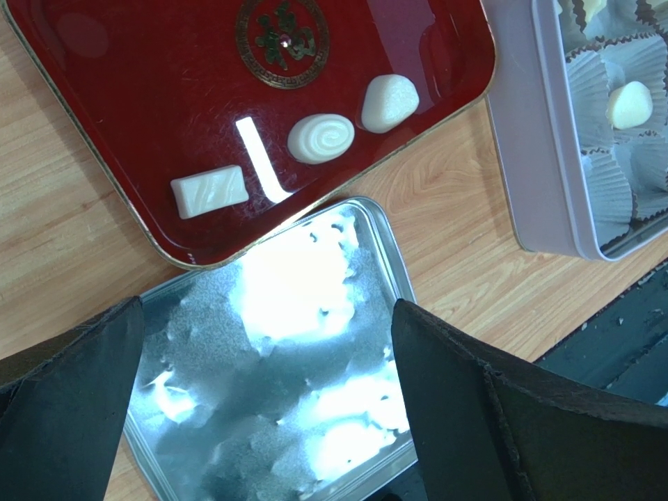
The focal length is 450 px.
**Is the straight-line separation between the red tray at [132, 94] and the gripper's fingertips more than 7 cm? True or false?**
true

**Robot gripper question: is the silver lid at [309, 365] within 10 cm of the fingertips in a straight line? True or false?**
false

